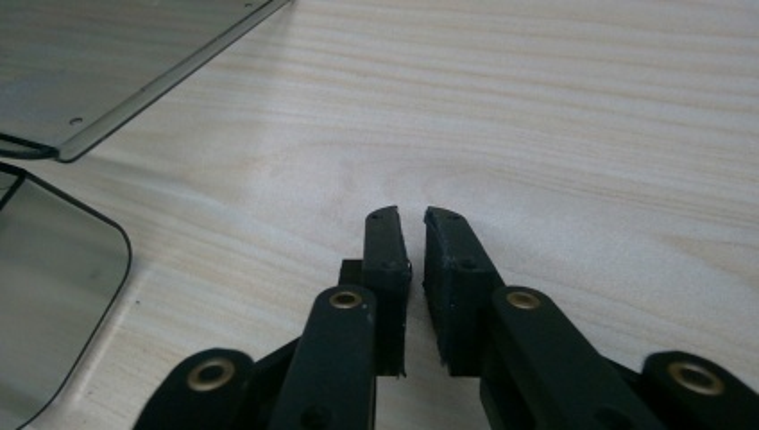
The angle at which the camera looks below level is 64°.
